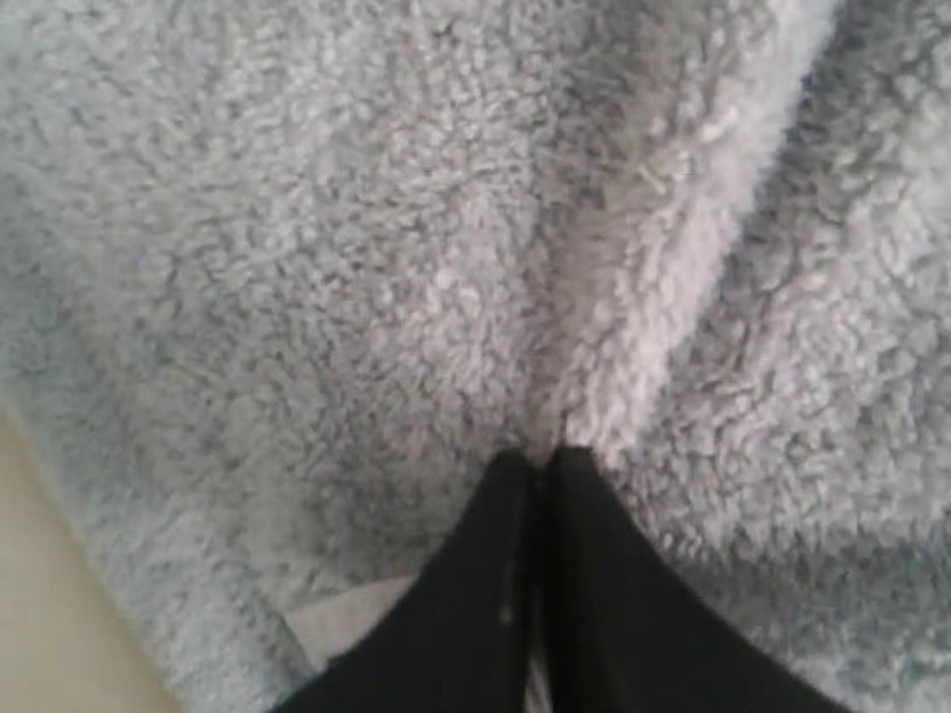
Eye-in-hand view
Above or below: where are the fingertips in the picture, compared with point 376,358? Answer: Below
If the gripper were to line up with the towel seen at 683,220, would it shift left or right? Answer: Right
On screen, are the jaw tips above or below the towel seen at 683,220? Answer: Below
